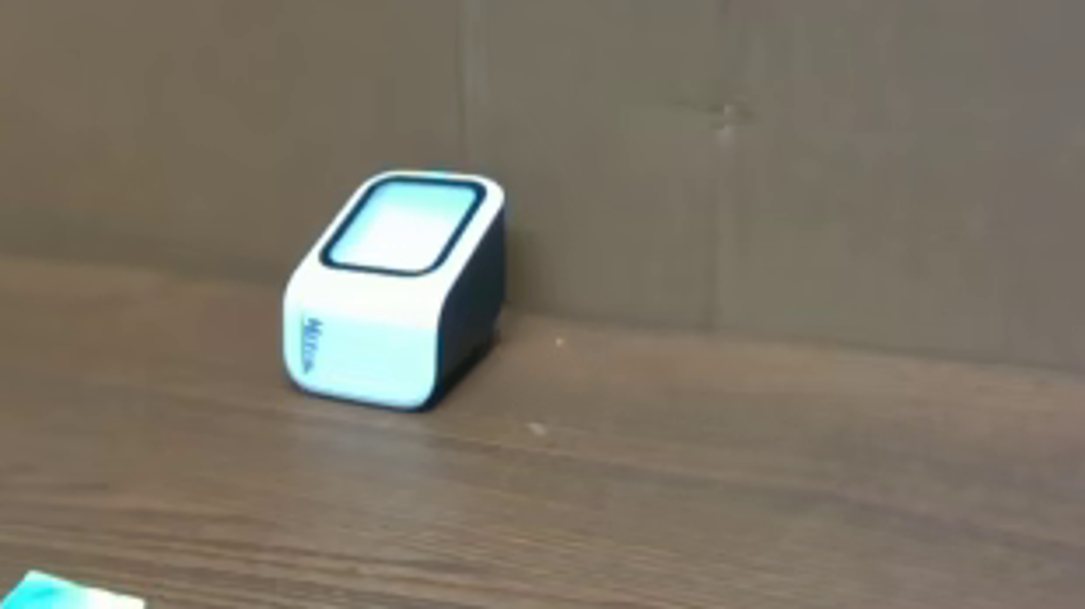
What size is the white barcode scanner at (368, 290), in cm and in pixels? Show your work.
True size ≈ 11.8 cm
Edges: (288, 290), (505, 290)
Size in pixels = 505 − 288 = 217 px
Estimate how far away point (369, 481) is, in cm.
51.4
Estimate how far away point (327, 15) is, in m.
0.672
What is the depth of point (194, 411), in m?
0.594
